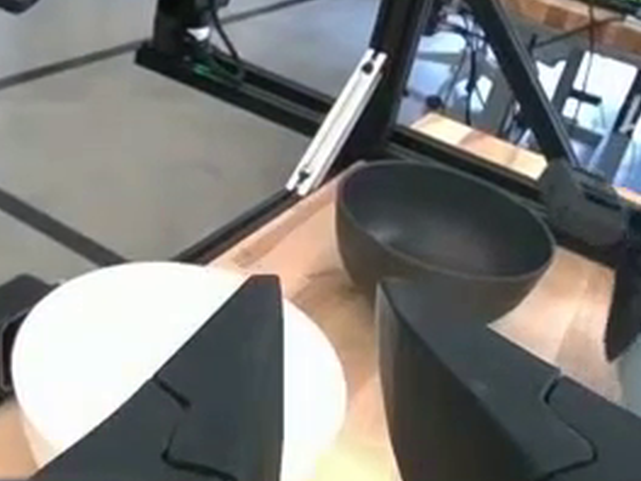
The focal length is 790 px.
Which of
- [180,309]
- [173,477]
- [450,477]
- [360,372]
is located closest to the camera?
[173,477]

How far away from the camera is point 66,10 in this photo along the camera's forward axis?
340.4cm

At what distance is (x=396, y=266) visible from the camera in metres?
0.493

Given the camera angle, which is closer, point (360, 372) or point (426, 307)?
point (426, 307)

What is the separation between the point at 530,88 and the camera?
680mm

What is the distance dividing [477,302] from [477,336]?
1.365 ft

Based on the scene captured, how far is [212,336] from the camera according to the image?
0.085 m

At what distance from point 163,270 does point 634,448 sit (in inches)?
14.19

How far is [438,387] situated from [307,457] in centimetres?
26.3

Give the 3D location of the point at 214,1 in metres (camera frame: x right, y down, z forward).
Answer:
(-0.113, -0.254, 0.819)

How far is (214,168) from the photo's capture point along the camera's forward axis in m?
2.476

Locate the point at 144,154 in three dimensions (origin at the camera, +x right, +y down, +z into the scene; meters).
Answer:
(-0.557, -0.272, 2.456)

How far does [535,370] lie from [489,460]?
0.038 feet

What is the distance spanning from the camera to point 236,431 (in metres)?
0.066

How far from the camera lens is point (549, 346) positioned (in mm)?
570

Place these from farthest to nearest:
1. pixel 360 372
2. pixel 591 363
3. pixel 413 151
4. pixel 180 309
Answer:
pixel 413 151
pixel 591 363
pixel 360 372
pixel 180 309

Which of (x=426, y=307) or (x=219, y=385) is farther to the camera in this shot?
(x=426, y=307)

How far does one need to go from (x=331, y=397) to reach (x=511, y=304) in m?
0.186

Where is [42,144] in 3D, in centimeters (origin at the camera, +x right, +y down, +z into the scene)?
(-85.7, -29.5, 237.3)

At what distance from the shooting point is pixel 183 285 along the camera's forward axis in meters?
0.414

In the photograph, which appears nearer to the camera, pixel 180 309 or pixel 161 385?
pixel 161 385

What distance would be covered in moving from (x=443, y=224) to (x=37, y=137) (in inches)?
81.11

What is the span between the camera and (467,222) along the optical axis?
0.600 metres
